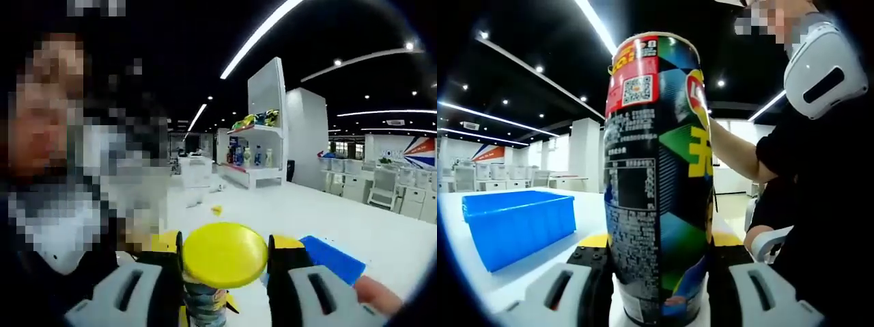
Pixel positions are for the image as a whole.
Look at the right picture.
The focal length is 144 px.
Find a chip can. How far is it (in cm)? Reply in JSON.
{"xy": [657, 177], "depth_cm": 5.6}
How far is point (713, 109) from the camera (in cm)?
403.3
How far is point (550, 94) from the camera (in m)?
2.509
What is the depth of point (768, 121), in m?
4.042
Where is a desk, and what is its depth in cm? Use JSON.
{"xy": [591, 211], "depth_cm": 39.2}
